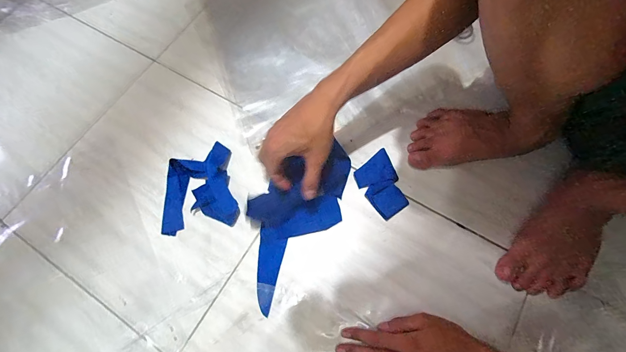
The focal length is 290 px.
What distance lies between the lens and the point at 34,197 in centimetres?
50.9

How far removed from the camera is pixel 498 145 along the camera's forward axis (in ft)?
1.617

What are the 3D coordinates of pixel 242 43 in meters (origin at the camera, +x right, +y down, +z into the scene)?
(-0.149, -0.280, 0.621)

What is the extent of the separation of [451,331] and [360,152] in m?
0.298

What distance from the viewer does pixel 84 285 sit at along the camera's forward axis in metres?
0.453

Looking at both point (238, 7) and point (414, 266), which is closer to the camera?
point (414, 266)

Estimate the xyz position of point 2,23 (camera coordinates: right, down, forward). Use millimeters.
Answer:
(-694, -341, 656)

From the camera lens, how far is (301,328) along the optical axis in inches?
16.80

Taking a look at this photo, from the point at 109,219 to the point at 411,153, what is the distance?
0.527 m

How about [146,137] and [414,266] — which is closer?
[414,266]

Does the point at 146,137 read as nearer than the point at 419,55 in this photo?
No

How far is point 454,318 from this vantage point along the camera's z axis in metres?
0.415

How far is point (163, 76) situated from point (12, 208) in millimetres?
343

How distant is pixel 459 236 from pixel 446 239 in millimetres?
21

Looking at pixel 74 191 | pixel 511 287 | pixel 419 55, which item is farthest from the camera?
pixel 74 191

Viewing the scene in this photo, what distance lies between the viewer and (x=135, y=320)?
433mm

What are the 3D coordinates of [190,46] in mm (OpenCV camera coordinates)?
(-256, -270, 614)

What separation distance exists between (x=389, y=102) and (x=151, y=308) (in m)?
0.522

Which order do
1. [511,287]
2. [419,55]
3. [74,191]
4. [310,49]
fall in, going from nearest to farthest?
[419,55] → [511,287] → [74,191] → [310,49]

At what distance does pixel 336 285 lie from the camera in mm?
449

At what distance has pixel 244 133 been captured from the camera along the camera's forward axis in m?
0.537

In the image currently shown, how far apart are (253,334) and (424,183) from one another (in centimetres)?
35.6

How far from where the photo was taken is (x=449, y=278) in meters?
0.446
